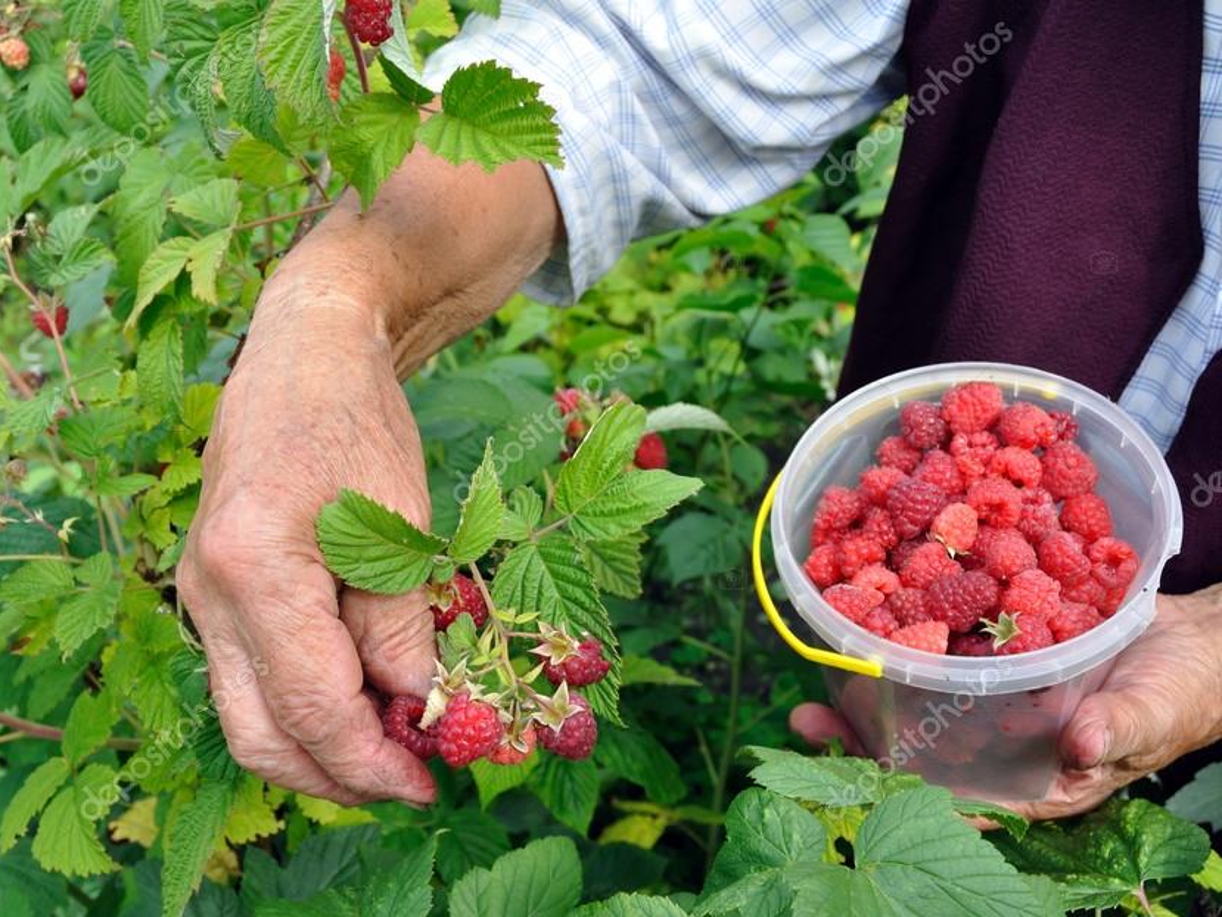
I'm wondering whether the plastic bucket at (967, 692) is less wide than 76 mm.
nope
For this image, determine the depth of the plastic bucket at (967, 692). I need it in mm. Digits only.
575
